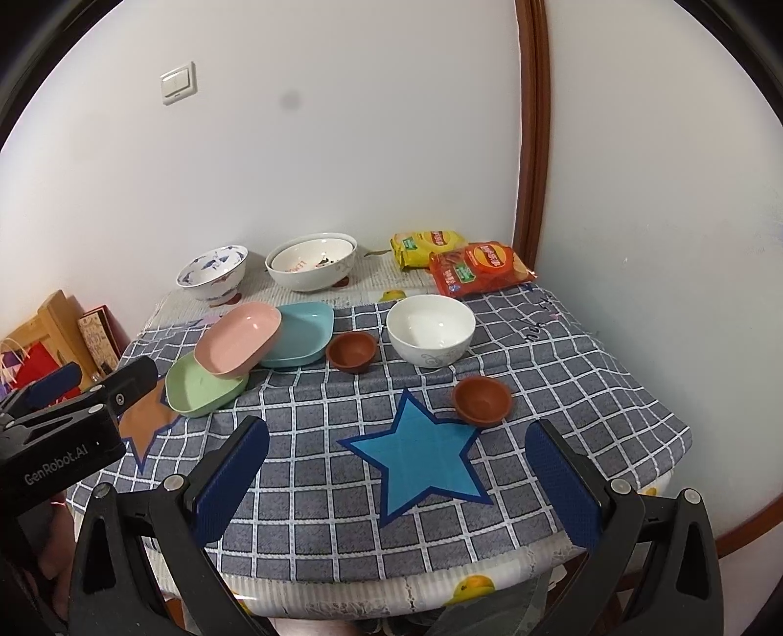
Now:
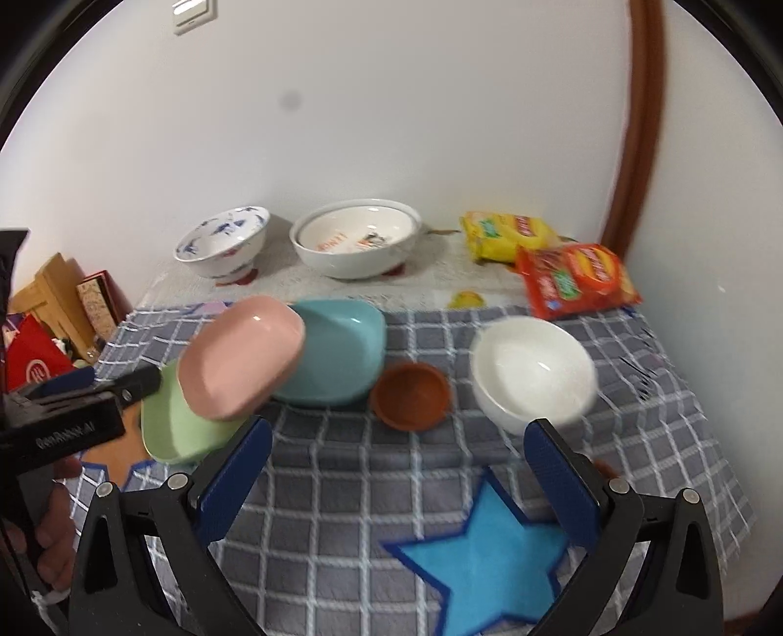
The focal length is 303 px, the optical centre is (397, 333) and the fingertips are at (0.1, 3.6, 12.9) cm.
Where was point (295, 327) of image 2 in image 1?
[276, 317]
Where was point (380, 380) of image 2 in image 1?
[331, 343]
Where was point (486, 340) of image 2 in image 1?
[398, 312]
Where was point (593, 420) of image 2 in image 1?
[483, 355]
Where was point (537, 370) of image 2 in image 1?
[435, 327]
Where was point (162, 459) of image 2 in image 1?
[182, 411]
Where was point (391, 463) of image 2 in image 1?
[341, 392]
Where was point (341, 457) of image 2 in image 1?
[308, 390]
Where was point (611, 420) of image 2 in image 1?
[501, 355]
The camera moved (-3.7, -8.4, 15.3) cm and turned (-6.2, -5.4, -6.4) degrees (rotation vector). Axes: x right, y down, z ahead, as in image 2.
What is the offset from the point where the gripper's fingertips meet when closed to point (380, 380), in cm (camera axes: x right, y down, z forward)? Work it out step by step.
In image 1: (331, 343)
Lens distortion: small
Without the rotation = (331, 343) rotated by (6.2, 5.4, 6.4) degrees = (361, 305)
Disparity in y = 305 - 380 = -75 px
Pixels from centre = 305 - 333 = -28 px
Depth = (focal length * move down - pixels from centre * move ahead) / disparity = (303 * (-8.4) - (-28) * 15.3) / (-75) = (-2545.2 - (-428.4)) / (-75) = -2116.8 / (-75) = 28.2 cm
Right of the camera = (x - centre x) * depth / focal length = (380 - 397) * 28.2 / 303 = -1.6 cm
Down from the camera = (y - centre y) * depth / focal length = (380 - 333) * 28.2 / 303 = 4.4 cm
Offset = (right, down, depth) - fingertips = (-1.6, 4.4, 28.2) - (0.1, 3.6, 12.9) = (-1.7, 0.8, 15.3) cm
Between the fingers? no
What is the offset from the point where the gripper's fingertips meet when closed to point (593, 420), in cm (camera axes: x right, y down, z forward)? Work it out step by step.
In image 1: (483, 355)
Lens distortion: too large to triangulate
Depth by eye: about 24.5 cm
Right of the camera: about 19.4 cm
Down from the camera: about 8.7 cm
Offset = (right, down, depth) - fingertips = (19.4, 8.7, 24.5) - (0.1, 3.6, 12.9) = (19.3, 5.1, 11.6) cm
Between the fingers? no
